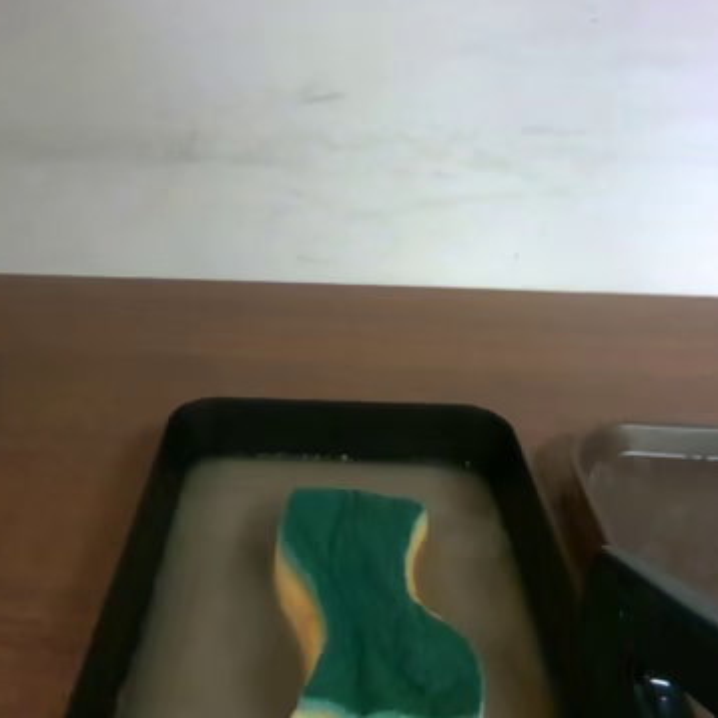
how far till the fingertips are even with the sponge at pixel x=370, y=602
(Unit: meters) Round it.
0.12 metres.
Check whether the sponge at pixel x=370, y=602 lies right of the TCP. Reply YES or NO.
YES.
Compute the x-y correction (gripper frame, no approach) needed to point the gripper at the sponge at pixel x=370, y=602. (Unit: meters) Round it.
0.04 metres to the right / 0.13 metres down.
